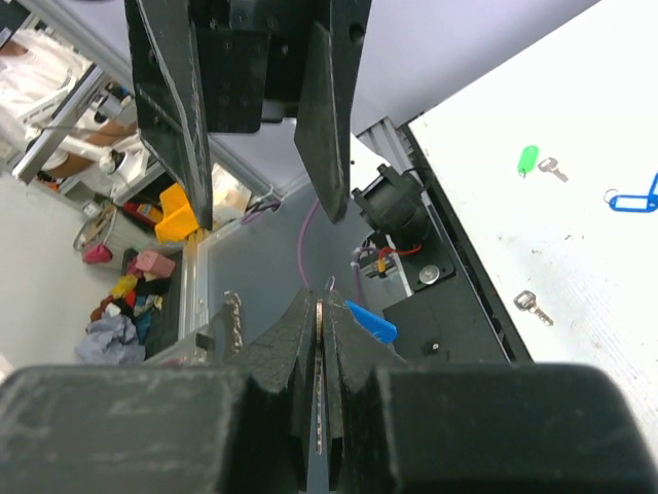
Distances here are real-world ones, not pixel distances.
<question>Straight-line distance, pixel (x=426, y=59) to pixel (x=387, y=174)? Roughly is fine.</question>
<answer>13 inches.</answer>
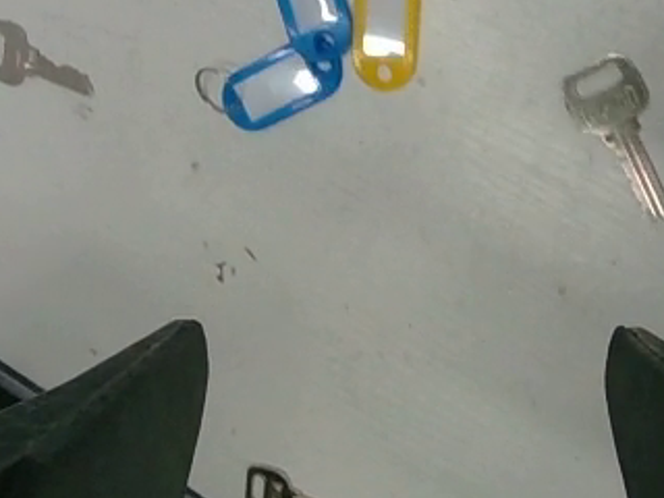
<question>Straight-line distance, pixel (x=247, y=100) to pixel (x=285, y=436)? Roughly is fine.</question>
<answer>5 inches.</answer>
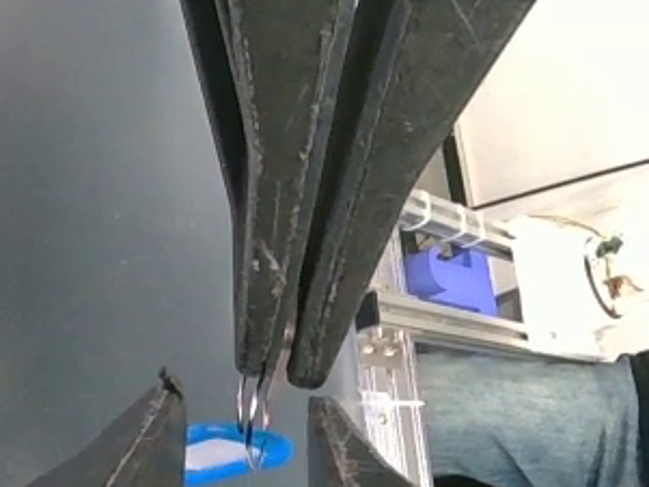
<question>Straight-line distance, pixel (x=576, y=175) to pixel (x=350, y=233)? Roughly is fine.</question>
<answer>92 inches.</answer>
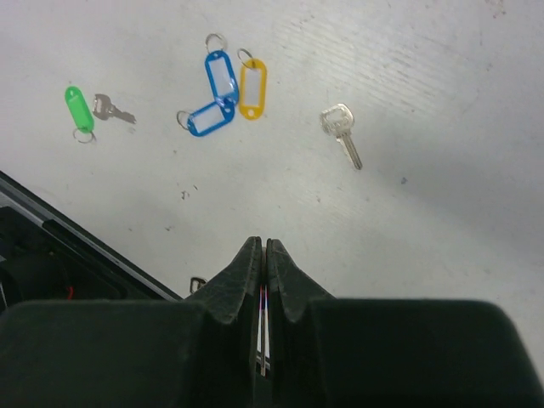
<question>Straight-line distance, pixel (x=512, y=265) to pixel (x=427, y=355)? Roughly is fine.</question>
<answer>11 inches.</answer>
